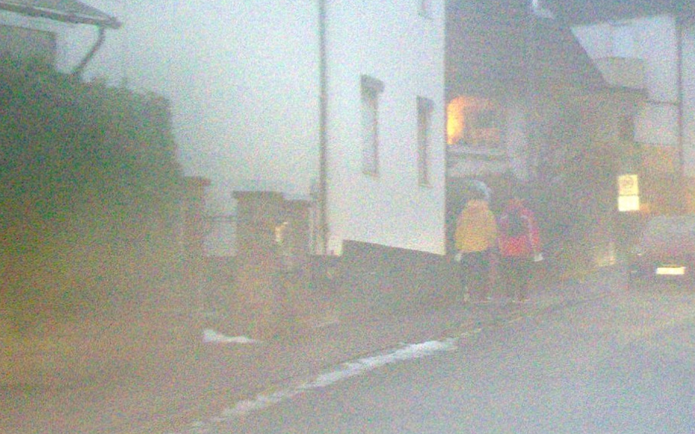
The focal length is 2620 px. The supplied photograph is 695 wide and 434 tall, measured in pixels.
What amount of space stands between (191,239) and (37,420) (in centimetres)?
734

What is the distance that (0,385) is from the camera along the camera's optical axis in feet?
64.2

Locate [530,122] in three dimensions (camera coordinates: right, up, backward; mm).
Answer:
(3908, 2024, -56075)

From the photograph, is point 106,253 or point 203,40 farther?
point 203,40

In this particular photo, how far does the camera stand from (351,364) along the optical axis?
26.0 metres

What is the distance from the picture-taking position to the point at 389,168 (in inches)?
1400

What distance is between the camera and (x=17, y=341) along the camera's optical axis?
789 inches

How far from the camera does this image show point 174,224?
23485 millimetres

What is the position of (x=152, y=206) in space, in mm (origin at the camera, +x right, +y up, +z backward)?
(-1699, 92, -22958)

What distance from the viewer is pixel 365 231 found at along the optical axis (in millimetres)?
34185

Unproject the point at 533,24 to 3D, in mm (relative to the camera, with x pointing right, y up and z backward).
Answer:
(4020, 4143, -56836)

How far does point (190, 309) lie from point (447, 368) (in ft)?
8.56

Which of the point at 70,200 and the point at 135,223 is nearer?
the point at 70,200

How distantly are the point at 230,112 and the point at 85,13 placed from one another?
3415mm

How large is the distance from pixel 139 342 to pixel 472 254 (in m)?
16.8

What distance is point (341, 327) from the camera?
105ft

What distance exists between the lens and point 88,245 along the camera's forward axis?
20.9m

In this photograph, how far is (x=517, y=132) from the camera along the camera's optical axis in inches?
2204

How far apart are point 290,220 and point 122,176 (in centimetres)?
810

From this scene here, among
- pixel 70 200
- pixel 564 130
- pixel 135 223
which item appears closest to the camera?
pixel 70 200

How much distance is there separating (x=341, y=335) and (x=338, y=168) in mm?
4368

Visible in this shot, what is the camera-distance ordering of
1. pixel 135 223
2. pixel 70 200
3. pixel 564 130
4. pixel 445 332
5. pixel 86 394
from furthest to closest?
pixel 564 130 → pixel 445 332 → pixel 135 223 → pixel 70 200 → pixel 86 394
